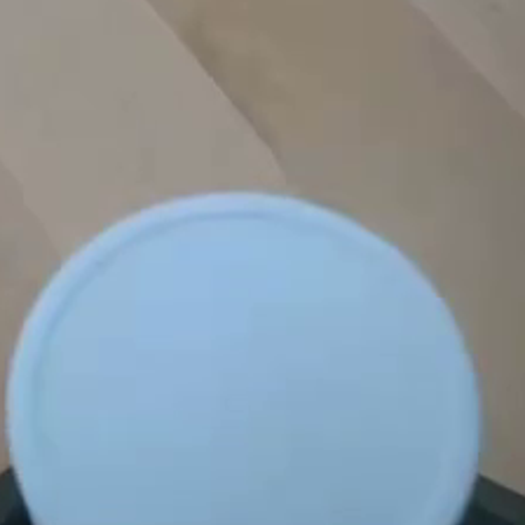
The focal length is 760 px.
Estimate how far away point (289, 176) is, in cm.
15.0
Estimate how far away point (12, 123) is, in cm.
15.7
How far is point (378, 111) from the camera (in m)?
0.156
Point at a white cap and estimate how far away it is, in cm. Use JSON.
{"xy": [244, 401], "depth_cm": 7.8}
